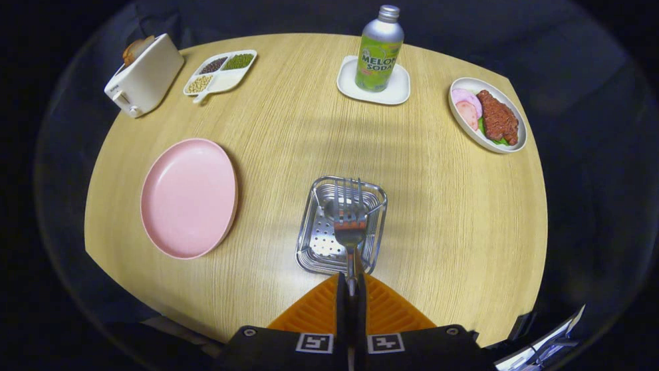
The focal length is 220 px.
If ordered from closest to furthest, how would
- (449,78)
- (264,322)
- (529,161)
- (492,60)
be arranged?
(264,322) < (529,161) < (449,78) < (492,60)

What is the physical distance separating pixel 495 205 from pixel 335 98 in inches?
13.79

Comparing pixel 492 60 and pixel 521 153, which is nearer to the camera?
pixel 521 153

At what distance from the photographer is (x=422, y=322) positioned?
0.07 meters

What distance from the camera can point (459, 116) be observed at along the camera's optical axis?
0.31 metres

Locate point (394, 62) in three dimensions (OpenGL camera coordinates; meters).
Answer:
(0.095, 0.224, -0.282)

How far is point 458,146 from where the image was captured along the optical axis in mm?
322

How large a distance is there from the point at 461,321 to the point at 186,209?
0.49 metres

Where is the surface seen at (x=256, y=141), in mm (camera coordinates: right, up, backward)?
(-120, 82, -336)

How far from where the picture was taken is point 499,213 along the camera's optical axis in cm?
28.2

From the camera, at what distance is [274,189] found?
0.31 meters

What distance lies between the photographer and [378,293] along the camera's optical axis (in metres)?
0.11

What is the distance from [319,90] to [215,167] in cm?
23.7

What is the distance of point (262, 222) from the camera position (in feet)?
0.97

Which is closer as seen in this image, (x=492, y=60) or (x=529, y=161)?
(x=529, y=161)

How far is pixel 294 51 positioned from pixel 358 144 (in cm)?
32.1

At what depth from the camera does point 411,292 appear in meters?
0.26

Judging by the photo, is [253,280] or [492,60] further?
[492,60]

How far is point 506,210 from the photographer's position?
28.2 centimetres

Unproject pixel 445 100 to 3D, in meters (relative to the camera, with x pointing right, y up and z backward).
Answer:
(0.224, 0.197, -0.355)

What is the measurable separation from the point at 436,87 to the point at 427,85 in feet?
0.07

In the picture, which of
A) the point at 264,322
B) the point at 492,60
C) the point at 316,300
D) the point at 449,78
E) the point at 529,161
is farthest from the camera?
the point at 492,60

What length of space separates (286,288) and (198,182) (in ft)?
0.75
